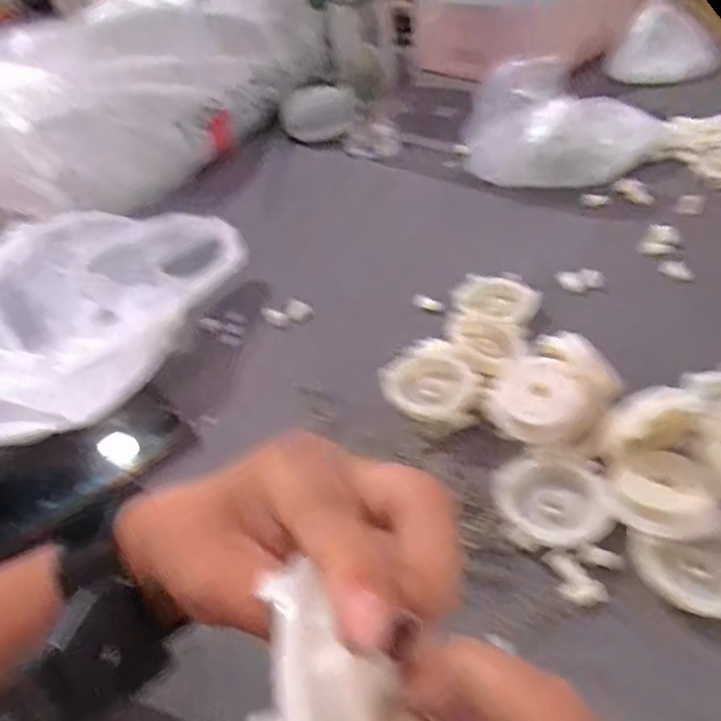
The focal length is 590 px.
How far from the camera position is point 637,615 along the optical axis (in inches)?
11.67

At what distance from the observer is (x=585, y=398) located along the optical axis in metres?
0.352

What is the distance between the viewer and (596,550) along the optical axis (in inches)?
12.40

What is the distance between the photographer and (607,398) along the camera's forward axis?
13.85 inches

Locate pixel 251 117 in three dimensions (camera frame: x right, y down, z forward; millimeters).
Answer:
(-140, -312, 765)

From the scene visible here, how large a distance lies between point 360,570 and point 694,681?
239 millimetres

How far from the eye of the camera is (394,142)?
712 mm

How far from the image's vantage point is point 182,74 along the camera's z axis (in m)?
0.800

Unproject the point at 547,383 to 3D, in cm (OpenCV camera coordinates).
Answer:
(11.7, 1.4, 37.2)

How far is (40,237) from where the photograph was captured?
47.7 cm

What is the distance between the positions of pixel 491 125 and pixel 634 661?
50.8 centimetres

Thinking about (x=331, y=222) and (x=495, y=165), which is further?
(x=331, y=222)

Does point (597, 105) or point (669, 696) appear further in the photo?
point (597, 105)

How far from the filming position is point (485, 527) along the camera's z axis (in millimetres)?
327

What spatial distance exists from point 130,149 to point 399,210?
1.033ft

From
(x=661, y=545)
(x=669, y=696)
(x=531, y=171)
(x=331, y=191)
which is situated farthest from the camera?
(x=331, y=191)

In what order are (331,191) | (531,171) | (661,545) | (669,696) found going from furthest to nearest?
(331,191) → (531,171) → (661,545) → (669,696)

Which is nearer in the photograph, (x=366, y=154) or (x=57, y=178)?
(x=57, y=178)

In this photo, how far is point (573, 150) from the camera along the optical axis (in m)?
0.570

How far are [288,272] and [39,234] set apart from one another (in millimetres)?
278

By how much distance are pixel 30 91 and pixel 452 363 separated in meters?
0.582

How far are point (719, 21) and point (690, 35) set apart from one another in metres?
0.040

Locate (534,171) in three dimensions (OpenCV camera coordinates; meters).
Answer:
(0.172, -0.186, 0.587)
